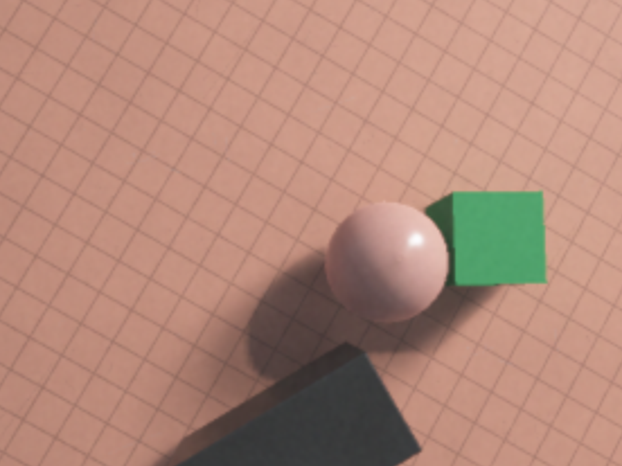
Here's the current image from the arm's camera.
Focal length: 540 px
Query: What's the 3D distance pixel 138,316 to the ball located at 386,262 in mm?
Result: 98 mm
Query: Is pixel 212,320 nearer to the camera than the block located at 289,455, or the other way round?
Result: The block located at 289,455
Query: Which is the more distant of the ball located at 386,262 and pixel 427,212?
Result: Pixel 427,212
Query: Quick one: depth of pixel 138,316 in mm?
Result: 202 mm
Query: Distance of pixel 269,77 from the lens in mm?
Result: 218 mm
